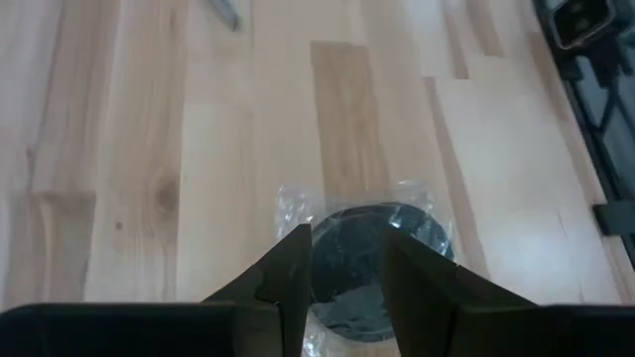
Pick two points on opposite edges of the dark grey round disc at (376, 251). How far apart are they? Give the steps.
Physical size ≈ 8.6 cm
Endpoints: (323, 322), (412, 206)
Size in pixels = √((412 − 323)² + (322 − 206)²) = 146 px
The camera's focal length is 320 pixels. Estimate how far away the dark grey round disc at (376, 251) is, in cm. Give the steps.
Distance from the camera = focal length × physical size / size in pixels = 320 × 8.6 / 146 = 18.8 cm
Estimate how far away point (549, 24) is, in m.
0.297
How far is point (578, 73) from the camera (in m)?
0.286
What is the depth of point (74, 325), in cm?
3.4
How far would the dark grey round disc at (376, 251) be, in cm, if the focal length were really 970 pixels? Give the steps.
Distance from the camera = focal length × physical size / size in pixels = 970 × 8.6 / 146 = 57.1 cm
